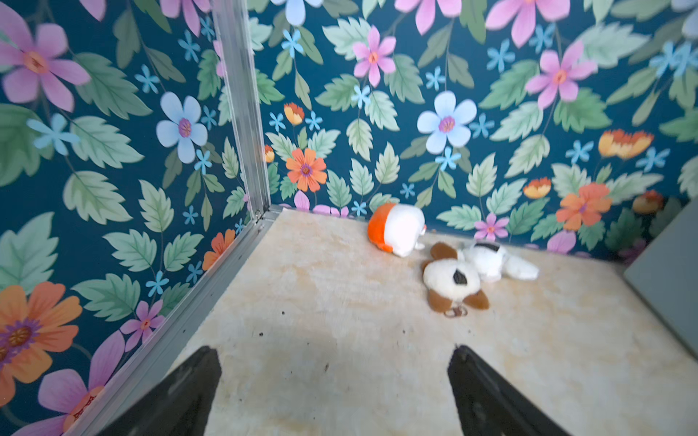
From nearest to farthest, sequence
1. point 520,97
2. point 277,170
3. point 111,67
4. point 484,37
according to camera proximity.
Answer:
1. point 111,67
2. point 484,37
3. point 520,97
4. point 277,170

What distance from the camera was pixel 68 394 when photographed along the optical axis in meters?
0.252

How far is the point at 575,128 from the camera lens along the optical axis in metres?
0.369

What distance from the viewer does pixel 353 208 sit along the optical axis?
20.63 inches

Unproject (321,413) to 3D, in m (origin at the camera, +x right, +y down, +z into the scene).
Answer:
(-0.018, 0.176, 0.235)

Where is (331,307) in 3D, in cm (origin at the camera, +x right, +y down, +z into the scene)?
(-1.3, 11.3, 33.0)

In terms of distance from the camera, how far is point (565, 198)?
0.425 m

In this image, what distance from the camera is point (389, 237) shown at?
1.302 ft

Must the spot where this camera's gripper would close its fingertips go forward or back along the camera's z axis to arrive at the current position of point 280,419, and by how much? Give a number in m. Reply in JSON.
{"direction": "forward", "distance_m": 0.134}

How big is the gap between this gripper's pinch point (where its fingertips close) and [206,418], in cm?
5.1

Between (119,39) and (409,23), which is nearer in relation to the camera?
(119,39)

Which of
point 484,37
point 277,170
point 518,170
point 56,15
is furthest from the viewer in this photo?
point 277,170

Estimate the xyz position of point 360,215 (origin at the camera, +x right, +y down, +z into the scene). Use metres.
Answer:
(0.041, -0.005, 0.528)

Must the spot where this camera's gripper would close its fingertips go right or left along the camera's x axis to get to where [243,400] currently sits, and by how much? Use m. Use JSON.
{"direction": "left", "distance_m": 0.097}

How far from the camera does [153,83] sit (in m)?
0.299

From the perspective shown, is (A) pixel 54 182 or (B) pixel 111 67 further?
(B) pixel 111 67

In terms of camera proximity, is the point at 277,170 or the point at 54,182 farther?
the point at 277,170

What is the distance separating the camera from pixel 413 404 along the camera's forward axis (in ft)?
0.797

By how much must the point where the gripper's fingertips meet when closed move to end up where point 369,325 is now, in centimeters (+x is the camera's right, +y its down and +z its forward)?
(3.5, 7.8, 21.5)

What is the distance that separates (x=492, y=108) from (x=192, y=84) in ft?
1.484

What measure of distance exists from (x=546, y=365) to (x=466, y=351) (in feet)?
0.962

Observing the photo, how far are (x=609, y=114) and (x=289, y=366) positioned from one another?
541 millimetres

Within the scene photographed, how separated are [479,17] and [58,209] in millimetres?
524

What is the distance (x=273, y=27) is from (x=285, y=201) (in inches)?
11.85

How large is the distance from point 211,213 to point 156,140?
14.5 centimetres

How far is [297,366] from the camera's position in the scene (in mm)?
269

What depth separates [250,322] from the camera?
1.014 feet
